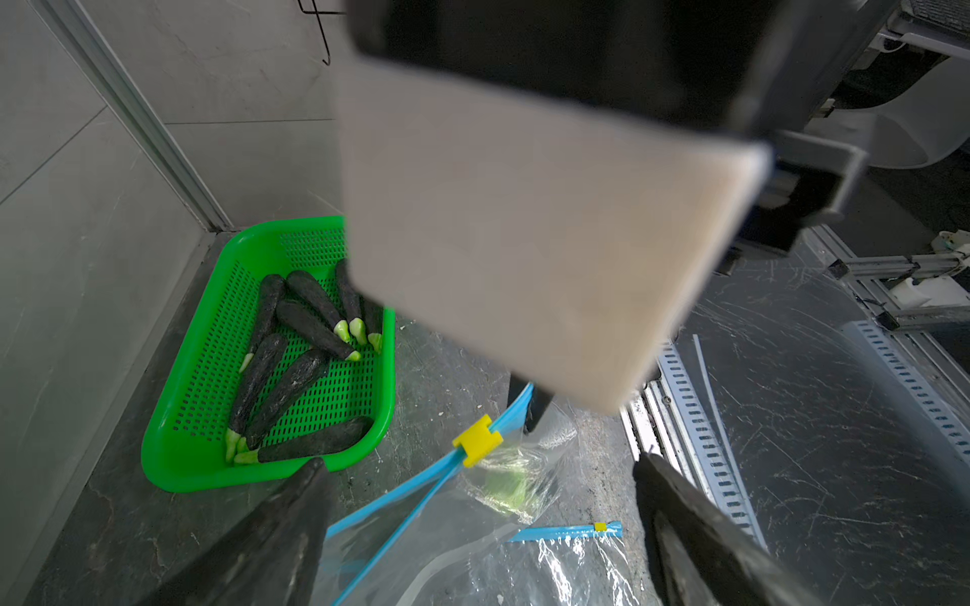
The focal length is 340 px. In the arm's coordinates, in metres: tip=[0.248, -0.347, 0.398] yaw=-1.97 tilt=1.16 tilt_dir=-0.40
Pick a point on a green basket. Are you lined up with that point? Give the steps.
Green basket: pixel (174, 473)
Going straight down, the gripper lands at: (487, 560)
Gap right in the image ~ -0.329 m
Gap up in the image ~ 0.065 m
Image right, in the arm's axes = (cos(yaw), sin(yaw)) = (cos(-1.97), sin(-1.97)) = (-0.389, -0.921)
Image up, in the arm's axes = (-sin(yaw), cos(yaw)) = (0.921, -0.389)
Move = gap right * image right + gap up * image up = -0.329 * (-0.389, -0.921) + 0.065 * (0.921, -0.389) = (0.188, 0.278) m
New position = tip + move = (0.248, -0.347) + (0.188, 0.278) = (0.436, -0.069) m
Distance to move = sqrt(0.188**2 + 0.278**2) = 0.336 m
Lined up (within 0.02 m)? 0.336 >= 0.02, so no
